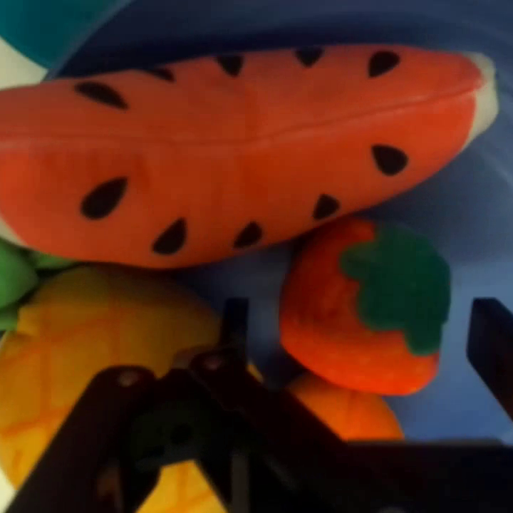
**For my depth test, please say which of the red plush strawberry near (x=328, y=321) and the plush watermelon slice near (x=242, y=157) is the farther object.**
the red plush strawberry

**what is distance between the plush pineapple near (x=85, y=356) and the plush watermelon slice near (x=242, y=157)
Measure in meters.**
~0.069 meters

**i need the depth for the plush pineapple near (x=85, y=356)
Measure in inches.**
~5.6 inches

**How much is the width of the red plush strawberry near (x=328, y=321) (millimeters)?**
~53 millimeters

